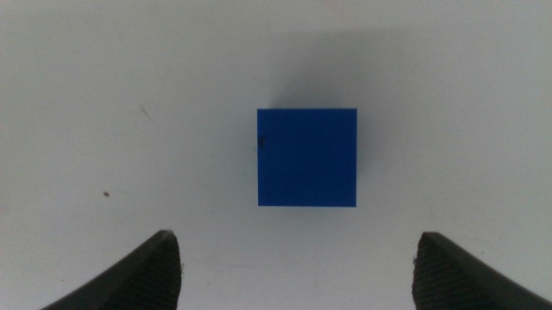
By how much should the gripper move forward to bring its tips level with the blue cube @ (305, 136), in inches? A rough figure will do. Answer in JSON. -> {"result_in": 3}
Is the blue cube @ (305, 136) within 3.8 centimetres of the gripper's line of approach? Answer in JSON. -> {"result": true}
